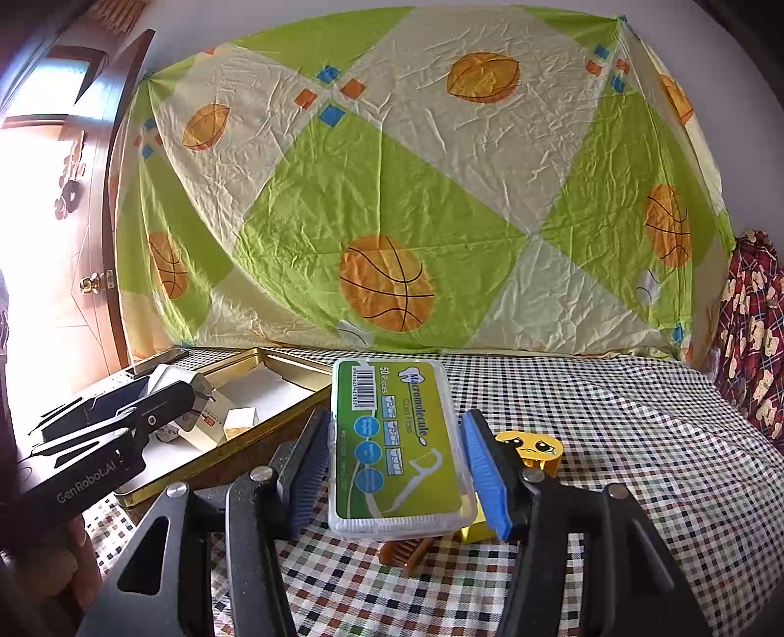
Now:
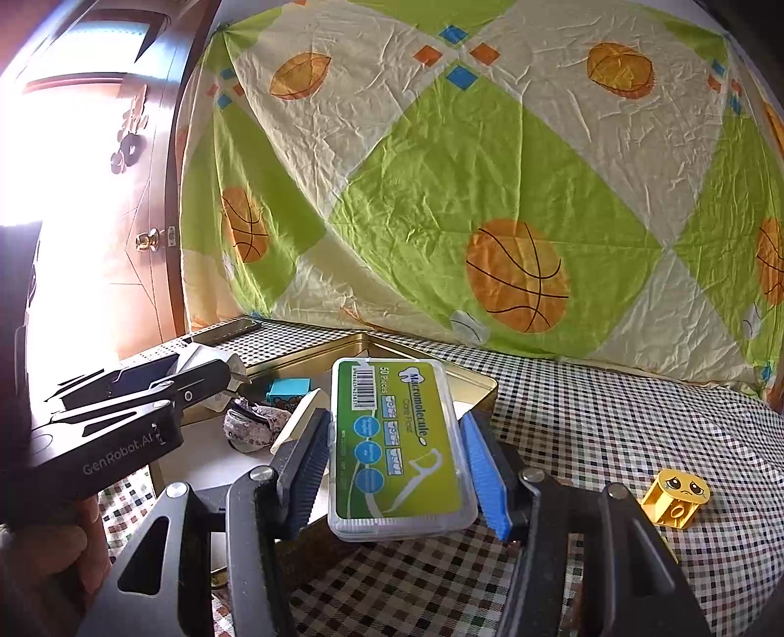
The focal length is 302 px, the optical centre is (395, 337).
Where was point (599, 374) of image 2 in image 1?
[480, 359]
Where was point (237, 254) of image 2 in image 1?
[164, 291]
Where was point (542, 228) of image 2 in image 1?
[402, 238]
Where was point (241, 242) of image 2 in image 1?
[166, 280]
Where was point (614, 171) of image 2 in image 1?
[469, 174]
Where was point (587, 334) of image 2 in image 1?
[459, 325]
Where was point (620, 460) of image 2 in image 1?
hidden
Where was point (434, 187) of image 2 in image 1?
[309, 217]
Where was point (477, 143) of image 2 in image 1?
[342, 173]
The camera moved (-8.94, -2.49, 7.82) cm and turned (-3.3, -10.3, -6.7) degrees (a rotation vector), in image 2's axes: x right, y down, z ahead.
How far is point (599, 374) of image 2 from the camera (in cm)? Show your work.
Match in image 1: (480, 359)
Lens distortion: too large to triangulate
Estimated depth ≈ 38.5 cm
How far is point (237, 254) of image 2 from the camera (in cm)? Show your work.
Match in image 1: (164, 291)
Lens distortion: too large to triangulate
Estimated depth ≈ 53.8 cm
